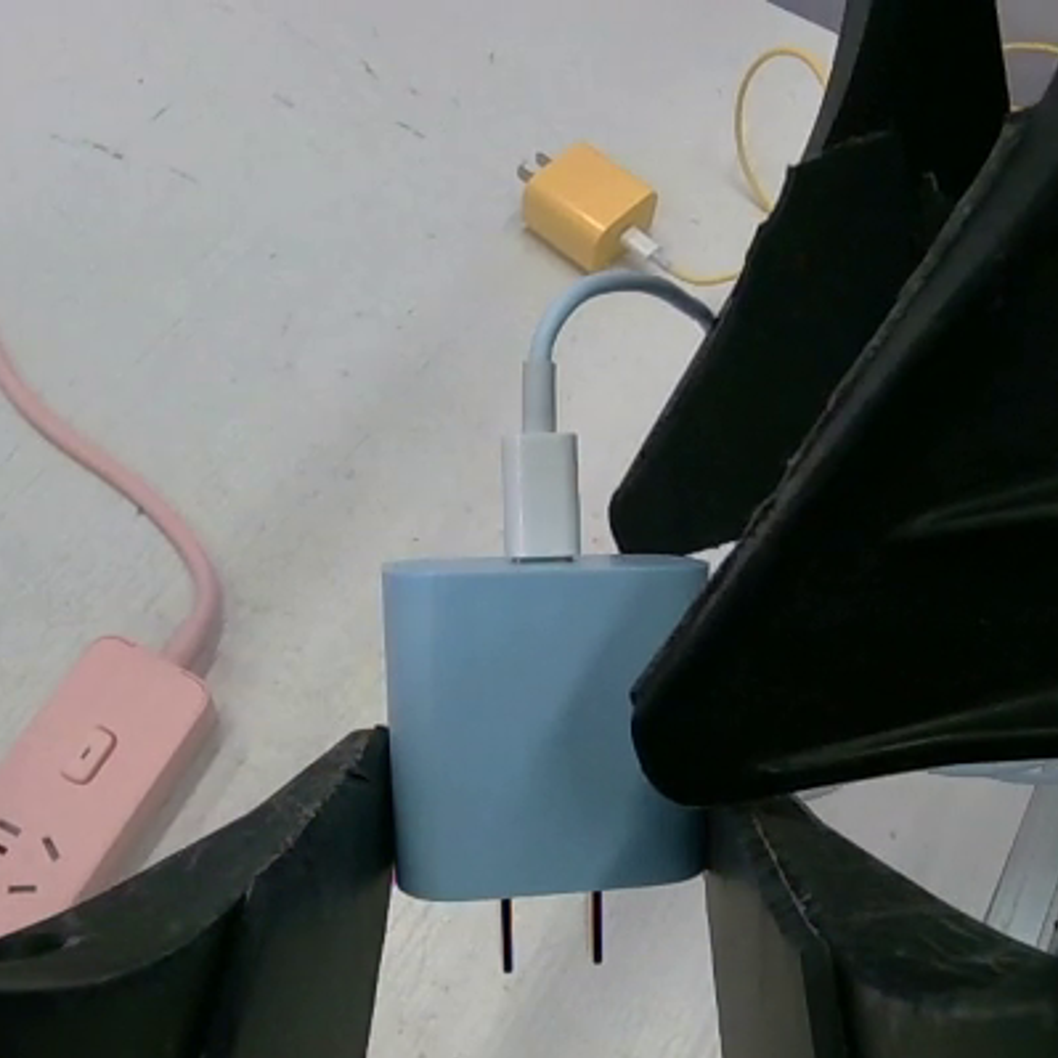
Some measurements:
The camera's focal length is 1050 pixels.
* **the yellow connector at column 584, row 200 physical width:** 48 mm
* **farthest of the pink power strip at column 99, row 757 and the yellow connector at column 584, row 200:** The yellow connector
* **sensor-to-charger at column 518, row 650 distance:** 127 mm
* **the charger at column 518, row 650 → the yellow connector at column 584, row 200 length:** 364 mm
